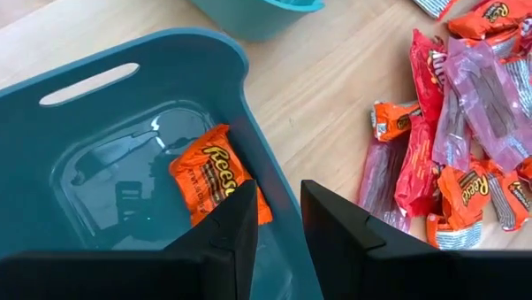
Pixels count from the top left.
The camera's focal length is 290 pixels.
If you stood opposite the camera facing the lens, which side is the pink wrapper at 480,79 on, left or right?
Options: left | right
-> left
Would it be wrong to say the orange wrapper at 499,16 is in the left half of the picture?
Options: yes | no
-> yes
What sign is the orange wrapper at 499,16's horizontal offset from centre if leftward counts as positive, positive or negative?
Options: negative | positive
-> negative
